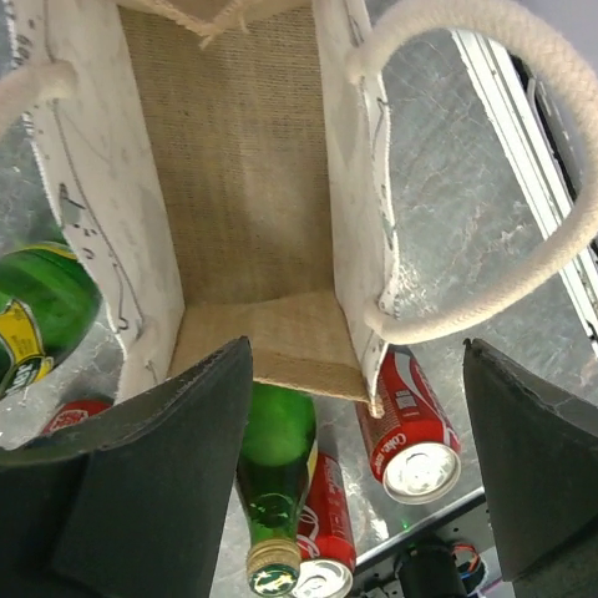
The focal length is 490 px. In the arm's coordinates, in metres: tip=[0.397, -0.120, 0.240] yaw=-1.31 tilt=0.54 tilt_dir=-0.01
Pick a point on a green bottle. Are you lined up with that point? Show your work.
Green bottle: pixel (31, 304)
Where the gripper would land: (309, 213)
Gap right in the image ≈ -0.156 m
Gap up in the image ≈ -0.026 m
Image right, in the arm's axes = (cos(yaw), sin(yaw)) = (cos(-1.31), sin(-1.31)) = (0.258, -0.966)
Image up, in the arm's axes = (-sin(yaw), cos(yaw)) = (0.966, 0.258)
Move = gap right * image right + gap up * image up = -0.156 * (0.258, -0.966) + (-0.026) * (0.966, 0.258) = (-0.065, 0.144) m
New position = tip + move = (0.397, -0.120) + (-0.065, 0.144) = (0.332, 0.024) m
Distance to move = sqrt((-0.065)^2 + 0.144^2) = 0.158 m
Lined up (within 0.02 m)? 0.158 >= 0.02, so no
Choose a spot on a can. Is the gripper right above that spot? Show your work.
Can: pixel (414, 442)
Where the gripper would land: (309, 213)
Gap right in the image ≈ 0.056 m
Gap up in the image ≈ -0.132 m
Image right, in the arm's axes = (cos(yaw), sin(yaw)) = (cos(-1.31), sin(-1.31)) = (0.258, -0.966)
Image up, in the arm's axes = (-sin(yaw), cos(yaw)) = (0.966, 0.258)
Move = gap right * image right + gap up * image up = 0.056 * (0.258, -0.966) + (-0.132) * (0.966, 0.258) = (-0.113, -0.088) m
New position = tip + move = (0.397, -0.120) + (-0.113, -0.088) = (0.284, -0.208) m
Distance to move = sqrt((-0.113)^2 + (-0.088)^2) = 0.143 m
Lined up (within 0.02 m)? 0.143 >= 0.02, so no
